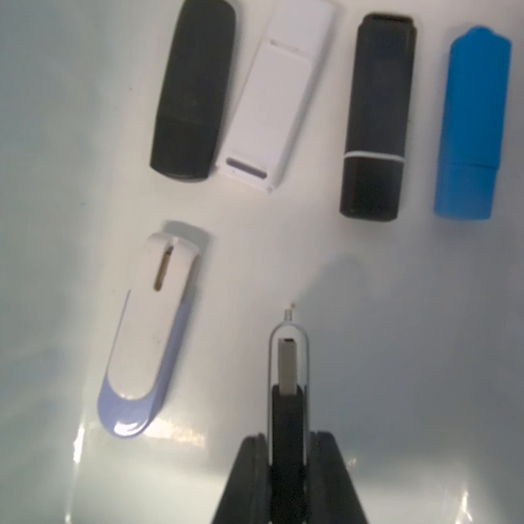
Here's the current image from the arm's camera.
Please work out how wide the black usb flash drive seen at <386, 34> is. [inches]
0.7 in
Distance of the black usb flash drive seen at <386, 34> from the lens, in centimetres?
10.8 cm
